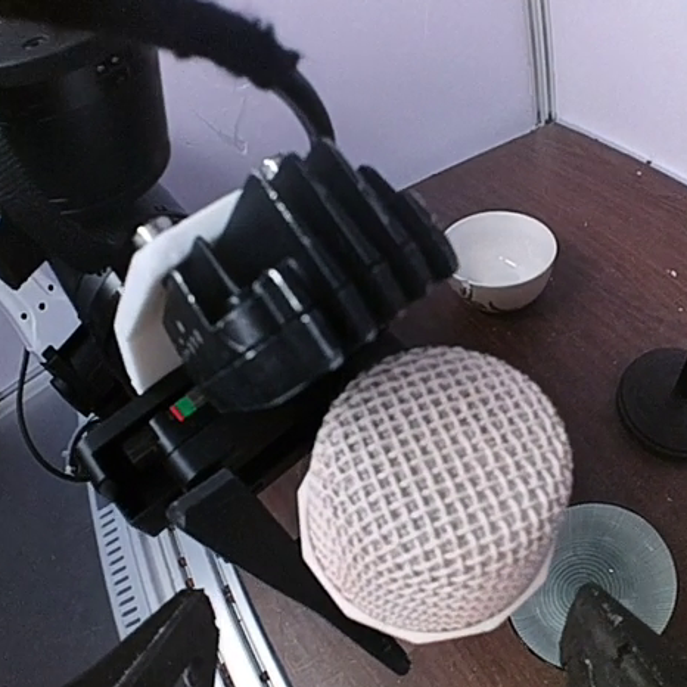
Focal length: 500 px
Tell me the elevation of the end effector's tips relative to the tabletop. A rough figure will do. I'd estimate 27 cm.
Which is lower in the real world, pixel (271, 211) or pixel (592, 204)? Pixel (592, 204) is lower.
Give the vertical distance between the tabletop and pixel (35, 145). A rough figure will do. It's 35 cm up.
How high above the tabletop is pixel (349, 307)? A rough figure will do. Its height is 33 cm.
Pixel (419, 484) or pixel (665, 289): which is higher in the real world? Pixel (419, 484) is higher.
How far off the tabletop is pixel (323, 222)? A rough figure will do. It's 34 cm up.
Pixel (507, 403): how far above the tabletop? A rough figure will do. It's 31 cm up.
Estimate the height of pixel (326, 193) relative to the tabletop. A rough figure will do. It's 34 cm up.
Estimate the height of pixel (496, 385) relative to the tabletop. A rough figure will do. It's 31 cm up.
